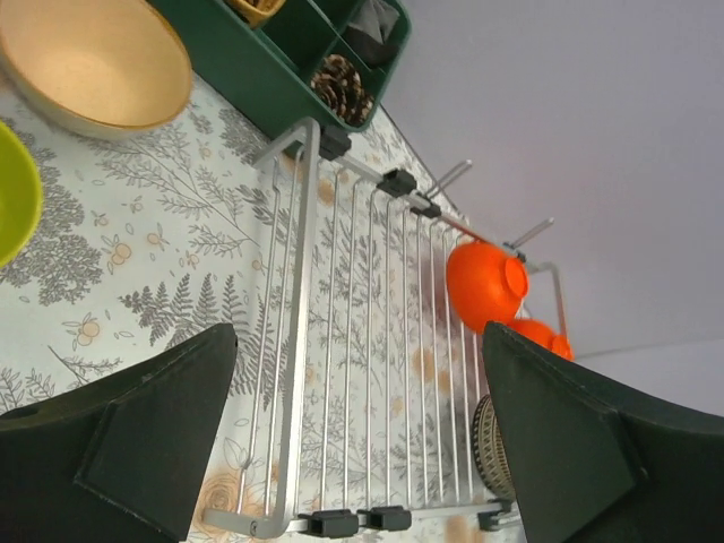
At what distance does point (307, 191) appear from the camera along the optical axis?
0.324 m

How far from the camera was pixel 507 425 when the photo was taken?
4.84 inches

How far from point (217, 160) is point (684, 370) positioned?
67.5cm

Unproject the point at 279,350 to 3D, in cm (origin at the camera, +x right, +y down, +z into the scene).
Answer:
(-7.0, 6.3, 37.9)

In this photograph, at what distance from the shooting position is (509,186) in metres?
0.614

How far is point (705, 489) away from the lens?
0.055m

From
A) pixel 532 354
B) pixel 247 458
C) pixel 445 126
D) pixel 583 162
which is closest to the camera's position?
pixel 532 354

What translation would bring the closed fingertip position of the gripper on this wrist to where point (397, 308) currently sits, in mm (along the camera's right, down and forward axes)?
(41, 17, 352)

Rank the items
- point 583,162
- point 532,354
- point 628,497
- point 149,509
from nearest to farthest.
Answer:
point 628,497 → point 149,509 → point 532,354 → point 583,162

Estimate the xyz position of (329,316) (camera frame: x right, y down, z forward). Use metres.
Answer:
(-0.032, 0.038, 0.430)

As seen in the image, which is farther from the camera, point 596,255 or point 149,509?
point 596,255

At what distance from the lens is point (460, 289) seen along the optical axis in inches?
19.16

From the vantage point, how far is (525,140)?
1.844ft

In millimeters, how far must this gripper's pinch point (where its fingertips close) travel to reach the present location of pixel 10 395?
234

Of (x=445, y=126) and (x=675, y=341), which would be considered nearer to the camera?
(x=445, y=126)

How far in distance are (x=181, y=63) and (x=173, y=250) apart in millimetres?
137

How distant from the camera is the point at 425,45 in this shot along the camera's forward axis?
1.760 ft

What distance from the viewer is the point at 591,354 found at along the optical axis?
2.465 feet

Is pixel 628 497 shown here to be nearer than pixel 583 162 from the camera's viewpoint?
Yes

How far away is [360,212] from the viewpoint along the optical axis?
0.500m

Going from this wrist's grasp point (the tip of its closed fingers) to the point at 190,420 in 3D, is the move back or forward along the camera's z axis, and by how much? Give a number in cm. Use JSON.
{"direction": "back", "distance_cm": 3.9}

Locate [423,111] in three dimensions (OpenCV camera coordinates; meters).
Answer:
(0.082, -0.221, 0.594)

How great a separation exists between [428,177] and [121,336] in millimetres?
445

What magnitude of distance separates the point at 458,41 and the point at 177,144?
0.348 metres

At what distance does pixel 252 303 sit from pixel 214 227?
71 millimetres

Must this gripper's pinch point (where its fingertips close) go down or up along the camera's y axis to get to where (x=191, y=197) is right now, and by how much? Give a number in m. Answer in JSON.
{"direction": "up", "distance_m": 0.084}

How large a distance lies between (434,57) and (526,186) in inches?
8.18
